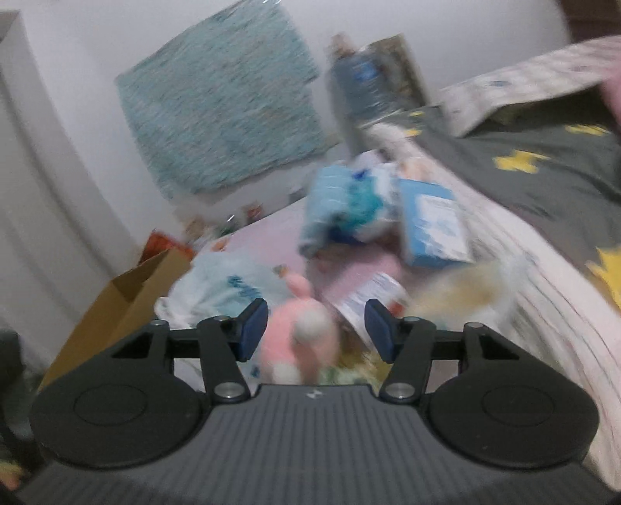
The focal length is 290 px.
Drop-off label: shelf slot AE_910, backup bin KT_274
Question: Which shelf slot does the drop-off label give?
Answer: The label gives shelf slot AE_910.

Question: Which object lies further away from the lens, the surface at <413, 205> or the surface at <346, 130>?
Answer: The surface at <346, 130>.

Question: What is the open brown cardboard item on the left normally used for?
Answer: Storing or carrying things

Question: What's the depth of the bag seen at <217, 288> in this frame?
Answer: Roughly 33.2 centimeters.

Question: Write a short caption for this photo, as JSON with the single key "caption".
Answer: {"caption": "A black gripper facing a cluttered pile of household items beside a bed"}

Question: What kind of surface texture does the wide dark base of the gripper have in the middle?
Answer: It has fine parallel ridges running along it.

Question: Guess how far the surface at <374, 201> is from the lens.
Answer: Roughly 30.6 centimeters.

